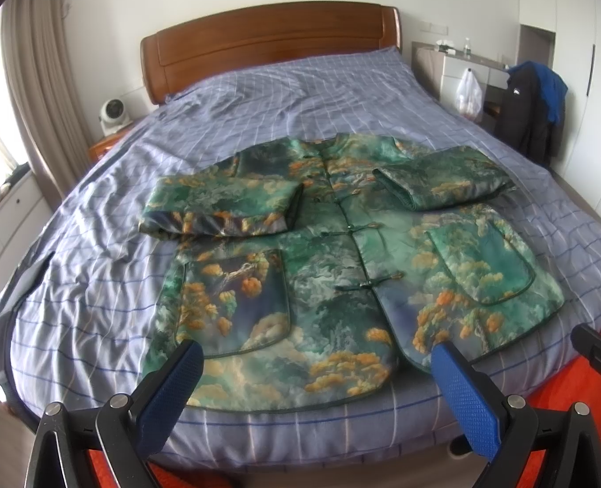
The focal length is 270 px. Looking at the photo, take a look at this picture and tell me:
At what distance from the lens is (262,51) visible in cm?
146.9

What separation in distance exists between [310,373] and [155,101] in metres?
2.145

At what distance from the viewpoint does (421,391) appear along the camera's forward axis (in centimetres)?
21.2

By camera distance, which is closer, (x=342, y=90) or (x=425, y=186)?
(x=425, y=186)

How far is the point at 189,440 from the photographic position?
0.686ft

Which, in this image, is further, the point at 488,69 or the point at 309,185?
the point at 488,69

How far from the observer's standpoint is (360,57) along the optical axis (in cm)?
150.7

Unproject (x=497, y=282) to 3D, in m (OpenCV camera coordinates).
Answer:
(0.242, 0.044, 0.266)

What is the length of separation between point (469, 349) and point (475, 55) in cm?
248.6

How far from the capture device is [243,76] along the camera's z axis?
1.395 m

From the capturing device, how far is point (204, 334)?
10.68 inches

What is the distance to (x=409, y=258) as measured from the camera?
12.23 inches

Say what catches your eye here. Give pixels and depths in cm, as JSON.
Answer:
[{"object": "small fan", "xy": [113, 114], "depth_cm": 174.7}, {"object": "plastic bag", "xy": [469, 92], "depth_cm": 141.0}, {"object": "green jacket", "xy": [336, 291], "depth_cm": 29.3}, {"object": "bed", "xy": [274, 105], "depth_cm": 105.8}, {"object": "wooden headboard", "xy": [270, 43], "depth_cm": 144.7}]

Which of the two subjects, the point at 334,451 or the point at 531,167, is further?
the point at 531,167

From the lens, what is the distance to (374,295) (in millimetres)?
289

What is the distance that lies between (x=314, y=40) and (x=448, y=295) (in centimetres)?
189.8

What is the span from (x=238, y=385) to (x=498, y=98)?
2.459m

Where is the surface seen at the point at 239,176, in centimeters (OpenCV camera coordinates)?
(-11.9, -13.2, 50.8)
